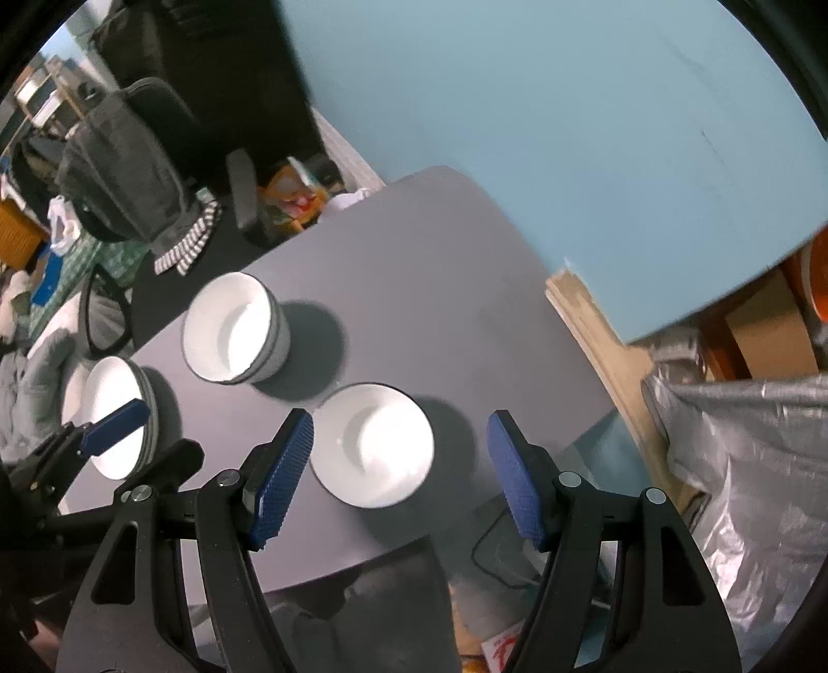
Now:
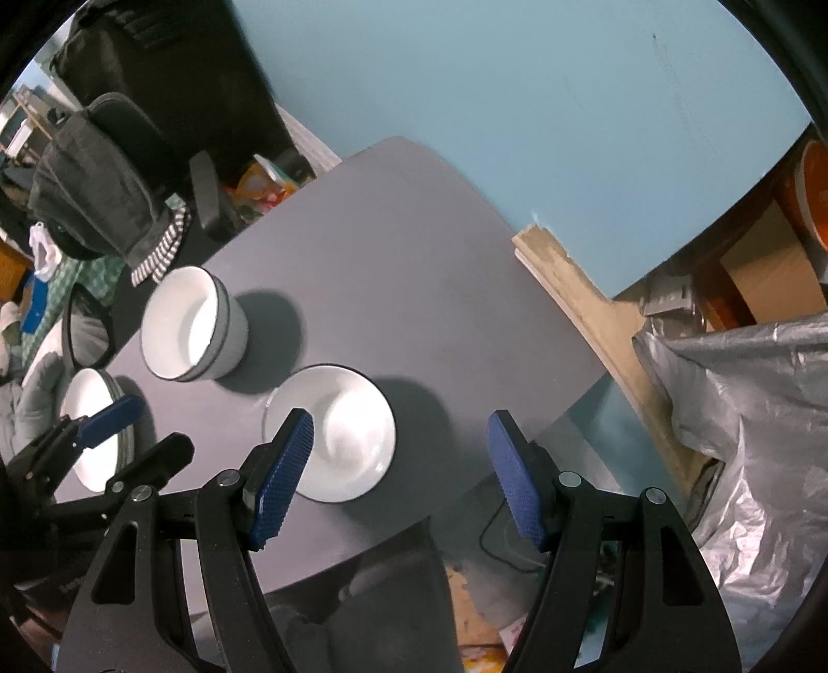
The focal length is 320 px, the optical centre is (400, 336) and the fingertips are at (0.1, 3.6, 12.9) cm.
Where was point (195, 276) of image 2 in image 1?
[243, 283]
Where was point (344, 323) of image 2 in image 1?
[386, 343]
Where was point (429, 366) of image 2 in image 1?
[460, 390]
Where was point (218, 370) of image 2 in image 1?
[259, 376]
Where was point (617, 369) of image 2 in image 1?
[624, 407]
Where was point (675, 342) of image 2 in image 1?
[677, 387]
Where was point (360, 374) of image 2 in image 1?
[405, 394]
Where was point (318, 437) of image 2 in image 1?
[352, 447]
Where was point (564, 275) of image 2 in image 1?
[588, 319]
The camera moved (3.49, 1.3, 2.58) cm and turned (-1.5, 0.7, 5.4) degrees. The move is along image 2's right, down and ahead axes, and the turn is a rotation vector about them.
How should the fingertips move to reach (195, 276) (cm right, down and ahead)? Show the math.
In image 1: (243, 283)
Lens distortion: too large to triangulate
Depth by eye ≈ 26.9 cm
Right of the camera ≈ -20.6 cm
Down from the camera ≈ -6.0 cm
Offset = (right, down, depth) − fingertips = (-20.6, -6.0, 26.9) − (0.1, 3.6, 12.9) = (-20.7, -9.6, 14.0) cm
Between the fingers? no
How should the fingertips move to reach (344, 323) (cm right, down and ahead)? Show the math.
In image 1: (386, 343)
Lens distortion: small
Corrected for the turn = (386, 343) rotated by (1.5, -0.7, -5.4) degrees = (382, 336)
Disparity in x = 382 − 344 = 38 px
Pixels from centre = 382 − 400 = -18 px
Depth = (focal length × move right − pixels from centre × move ahead) ÷ disparity = (320 × 3.49 − (-18) × 2.58) ÷ 38 = (1116.8 − (-46.44)) ÷ 38 = 1163.24 ÷ 38 = 30.6 cm
Right of the camera = (x − centre x) × depth ÷ focal length = (344 − 400) × 30.6 ÷ 320 = -5.4 cm
Down from the camera = (y − centre y) × depth ÷ focal length = (323 − 336) × 30.6 ÷ 320 = -1.2 cm
Offset = (right, down, depth) − fingertips = (-5.4, -1.2, 30.6) − (0.1, 3.6, 12.9) = (-5.5, -4.8, 17.7) cm
Between the fingers? no
